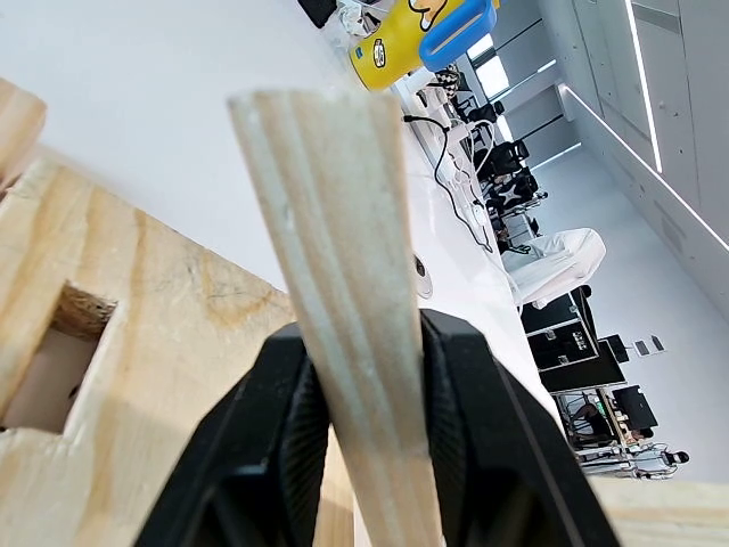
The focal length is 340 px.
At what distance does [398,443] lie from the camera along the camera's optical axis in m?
0.08

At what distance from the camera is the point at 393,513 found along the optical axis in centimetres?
9.0

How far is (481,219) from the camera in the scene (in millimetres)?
937

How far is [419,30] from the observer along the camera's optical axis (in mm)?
451

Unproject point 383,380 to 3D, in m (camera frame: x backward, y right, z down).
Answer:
(-0.072, 0.002, 0.017)

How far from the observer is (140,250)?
10.6cm

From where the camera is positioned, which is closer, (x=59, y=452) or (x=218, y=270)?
(x=59, y=452)

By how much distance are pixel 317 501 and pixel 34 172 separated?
0.359ft

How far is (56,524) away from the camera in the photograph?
6.8 cm

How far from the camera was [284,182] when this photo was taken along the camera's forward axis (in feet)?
0.19

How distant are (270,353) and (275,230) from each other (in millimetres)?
26

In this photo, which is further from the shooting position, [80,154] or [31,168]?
[80,154]

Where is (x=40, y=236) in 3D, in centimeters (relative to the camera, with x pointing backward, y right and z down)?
(-8.6, -8.3, -1.6)

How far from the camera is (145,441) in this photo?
88 mm

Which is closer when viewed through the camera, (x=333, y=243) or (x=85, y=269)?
(x=333, y=243)

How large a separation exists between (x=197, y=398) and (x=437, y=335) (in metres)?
0.07

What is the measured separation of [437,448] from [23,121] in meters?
0.14

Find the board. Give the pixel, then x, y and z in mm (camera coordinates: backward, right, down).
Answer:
(137, 376), at (-92, -62, 21)
